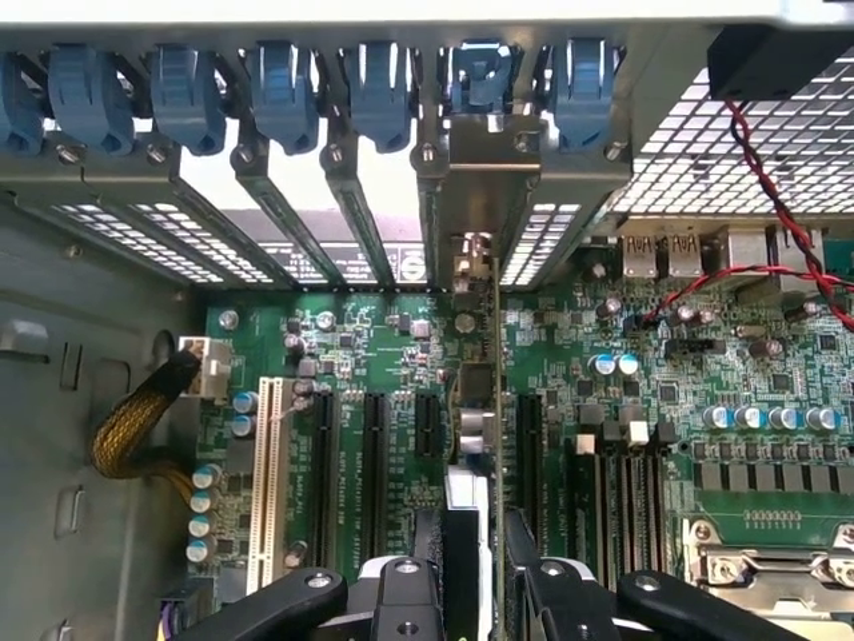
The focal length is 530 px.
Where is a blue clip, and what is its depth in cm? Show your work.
Position in the image: (90, 103)
Endpoints: (82, 44), (96, 148)
Apparent size = sqrt((96 - 82)^2 + (148 - 44)^2) = 105 px
Actual size ≈ 2.0 cm
Depth = focal length * actual size / apparent size = 530 * 2.0 / 105 = 10.1 cm
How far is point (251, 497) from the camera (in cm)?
21.2
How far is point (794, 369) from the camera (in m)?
0.21
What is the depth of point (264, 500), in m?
0.20
